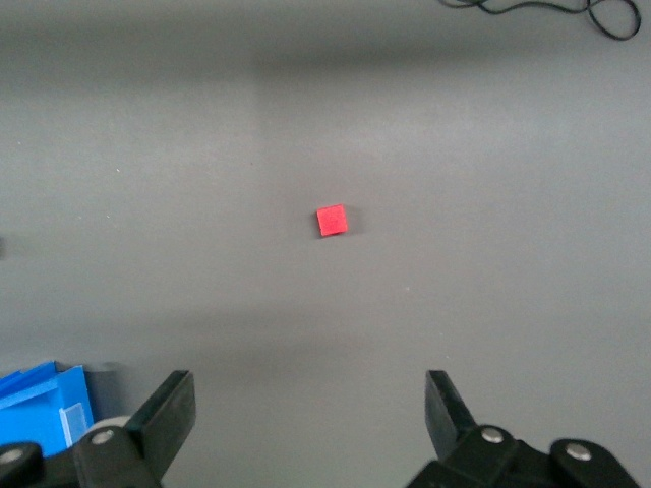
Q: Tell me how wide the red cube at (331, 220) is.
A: about 3.9 cm
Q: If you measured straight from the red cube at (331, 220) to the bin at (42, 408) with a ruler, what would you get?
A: about 51.4 cm
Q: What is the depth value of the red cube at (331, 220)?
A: about 55.6 cm
